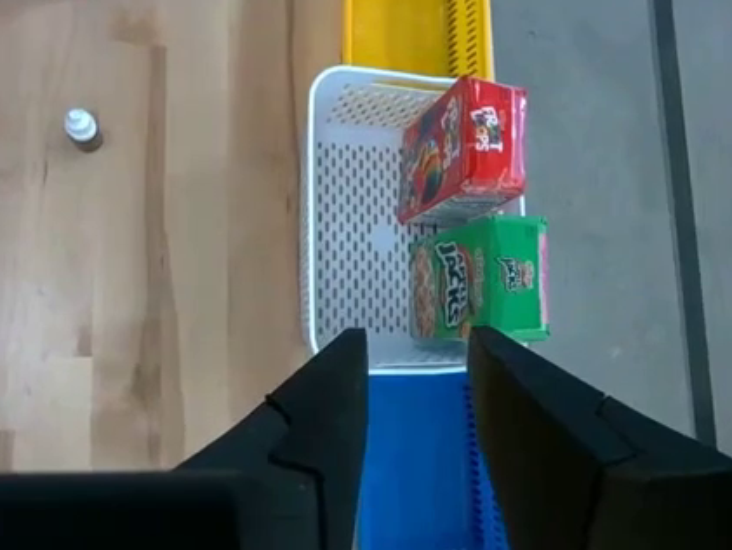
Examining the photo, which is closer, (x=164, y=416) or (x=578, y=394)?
(x=578, y=394)

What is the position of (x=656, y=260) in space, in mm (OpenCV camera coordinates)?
(824, -43, 1580)

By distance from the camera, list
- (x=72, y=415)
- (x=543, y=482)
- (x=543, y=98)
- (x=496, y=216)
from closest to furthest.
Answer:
1. (x=543, y=482)
2. (x=496, y=216)
3. (x=72, y=415)
4. (x=543, y=98)

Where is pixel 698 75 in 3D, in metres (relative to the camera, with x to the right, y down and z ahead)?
(1.033, -0.619, 1.707)

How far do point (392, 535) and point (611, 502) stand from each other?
399mm

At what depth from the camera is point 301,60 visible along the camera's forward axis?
44.0 centimetres

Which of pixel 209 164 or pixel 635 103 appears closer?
pixel 209 164

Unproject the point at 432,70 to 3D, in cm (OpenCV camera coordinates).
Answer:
(5.6, -17.1, 46.8)

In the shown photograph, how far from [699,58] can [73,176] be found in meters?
1.921

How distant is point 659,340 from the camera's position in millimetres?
1554

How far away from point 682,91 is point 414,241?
1.634 m

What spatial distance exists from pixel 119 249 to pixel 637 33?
1.750 metres

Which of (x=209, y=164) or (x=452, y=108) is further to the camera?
(x=209, y=164)

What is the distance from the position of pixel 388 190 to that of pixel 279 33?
0.489 ft

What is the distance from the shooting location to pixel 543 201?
1.488 meters

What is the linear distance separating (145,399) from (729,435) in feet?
5.691

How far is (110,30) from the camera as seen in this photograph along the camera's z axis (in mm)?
401

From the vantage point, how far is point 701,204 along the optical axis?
165.4 cm

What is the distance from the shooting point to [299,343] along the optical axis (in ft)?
1.373

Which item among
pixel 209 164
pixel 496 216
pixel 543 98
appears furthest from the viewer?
pixel 543 98

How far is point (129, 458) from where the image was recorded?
379 millimetres

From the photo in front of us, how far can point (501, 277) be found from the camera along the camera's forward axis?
32.8 cm

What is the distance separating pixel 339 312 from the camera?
426 mm
